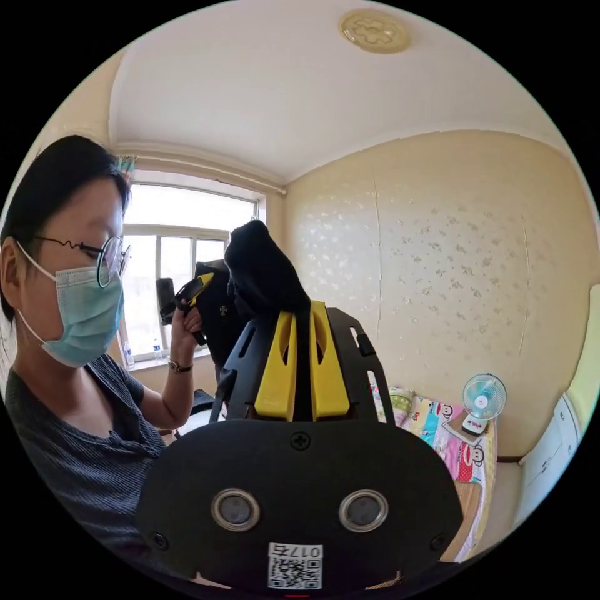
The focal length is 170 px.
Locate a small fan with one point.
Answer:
(482, 399)

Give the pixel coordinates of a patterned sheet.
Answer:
[450, 438]

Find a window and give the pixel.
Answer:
(181,250)

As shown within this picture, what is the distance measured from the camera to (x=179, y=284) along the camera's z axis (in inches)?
55.92

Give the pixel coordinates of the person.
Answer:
[75, 375]
